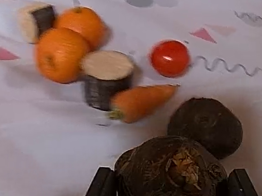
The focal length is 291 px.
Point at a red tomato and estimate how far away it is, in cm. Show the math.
Pixel: (169, 58)
Endpoints: (161, 41), (179, 76)
Apparent size = √((179 − 161)² + (76 − 41)²) = 39 px
Real size ≈ 3.0 cm
Depth = focal length × real size ÷ apparent size = 291 × 3.0 ÷ 39 = 22.4 cm
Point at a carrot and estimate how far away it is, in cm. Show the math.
Pixel: (142, 101)
Endpoints: (140, 86), (150, 115)
Apparent size = √((150 − 140)² + (115 − 86)²) = 31 px
Real size ≈ 1.9 cm
Depth = focal length × real size ÷ apparent size = 291 × 1.9 ÷ 31 = 17.8 cm
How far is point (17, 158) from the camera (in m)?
0.151
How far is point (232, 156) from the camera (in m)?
0.177
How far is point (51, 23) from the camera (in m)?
0.221
